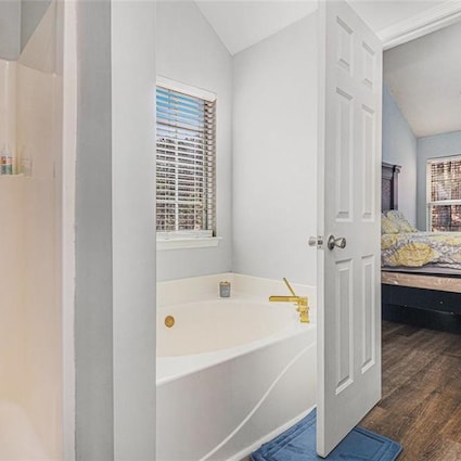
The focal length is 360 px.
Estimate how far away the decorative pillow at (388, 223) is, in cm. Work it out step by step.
Edge pixels: (383, 213), (383, 233)
Real span ~ 24.3 cm
Span in the image = 233 - 213 = 20 px
Depth = focal length * real span / span in the image = 360 * 24.3 / 20 = 437.4 cm
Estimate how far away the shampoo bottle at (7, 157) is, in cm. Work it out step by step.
Edge pixels: (6, 144), (6, 174)
Real span ~ 12.9 cm
Span in the image = 174 - 144 = 30 px
Depth = focal length * real span / span in the image = 360 * 12.9 / 30 = 154.8 cm
